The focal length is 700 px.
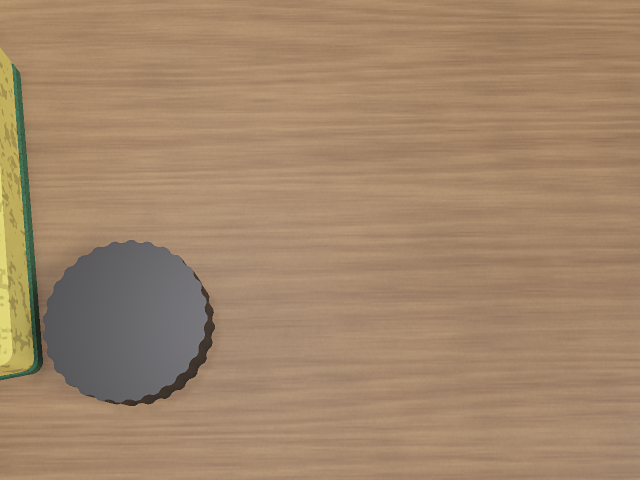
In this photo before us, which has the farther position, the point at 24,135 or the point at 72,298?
the point at 24,135

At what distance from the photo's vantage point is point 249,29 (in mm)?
244

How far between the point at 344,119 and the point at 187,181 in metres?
0.056

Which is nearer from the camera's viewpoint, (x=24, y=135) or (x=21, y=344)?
(x=21, y=344)

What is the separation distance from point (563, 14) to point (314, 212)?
0.115m

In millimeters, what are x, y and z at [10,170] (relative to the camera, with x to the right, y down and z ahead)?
(-94, -21, 212)

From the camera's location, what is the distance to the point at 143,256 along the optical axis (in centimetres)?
20.4

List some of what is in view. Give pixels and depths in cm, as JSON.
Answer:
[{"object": "cap", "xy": [128, 323], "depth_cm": 19.9}]

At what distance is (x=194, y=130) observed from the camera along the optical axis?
0.764 ft

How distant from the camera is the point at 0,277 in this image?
7.59 inches

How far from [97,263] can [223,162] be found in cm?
5.3

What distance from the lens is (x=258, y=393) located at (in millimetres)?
208

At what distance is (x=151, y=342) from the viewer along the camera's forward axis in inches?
7.76

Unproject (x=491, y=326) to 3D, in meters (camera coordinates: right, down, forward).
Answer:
(0.053, 0.027, 0.214)

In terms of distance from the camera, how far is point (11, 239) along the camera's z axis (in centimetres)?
20.2

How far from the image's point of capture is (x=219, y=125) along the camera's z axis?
233mm

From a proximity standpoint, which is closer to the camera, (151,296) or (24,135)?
(151,296)

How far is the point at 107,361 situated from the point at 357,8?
14.6 centimetres
